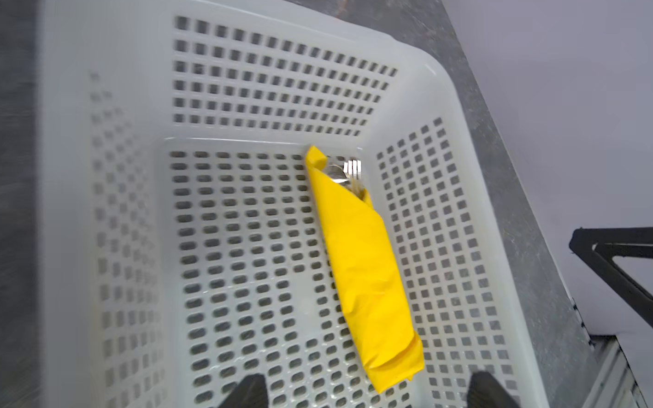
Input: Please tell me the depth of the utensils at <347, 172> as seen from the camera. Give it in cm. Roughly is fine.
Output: 32 centimeters
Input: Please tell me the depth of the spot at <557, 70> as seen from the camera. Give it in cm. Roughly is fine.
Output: 46 centimeters
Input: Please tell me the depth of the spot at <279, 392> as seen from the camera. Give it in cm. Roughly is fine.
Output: 23 centimeters
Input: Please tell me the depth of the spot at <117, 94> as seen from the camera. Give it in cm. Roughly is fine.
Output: 18 centimeters
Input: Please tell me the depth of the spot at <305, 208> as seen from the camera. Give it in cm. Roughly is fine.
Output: 30 centimeters
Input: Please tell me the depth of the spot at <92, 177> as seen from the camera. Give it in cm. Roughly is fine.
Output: 14 centimeters
